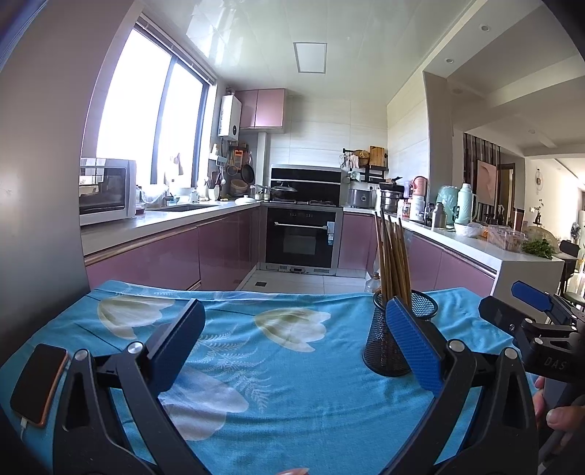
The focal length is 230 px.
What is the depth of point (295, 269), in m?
2.585
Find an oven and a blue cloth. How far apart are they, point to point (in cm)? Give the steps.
Oven: at (301, 243), depth ~ 252.0 cm
Blue cloth: at (275, 390), depth ~ 21.7 cm
Gap in the image plane ~ 14.1 cm
Depth gap = 252.0 - 21.7 = 230.3 cm
Distance = sqrt(gap in the image plane**2 + depth gap**2) = sqrt(14.1**2 + 230.3**2) = 230.7 cm
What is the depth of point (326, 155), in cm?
283.9
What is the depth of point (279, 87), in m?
2.435
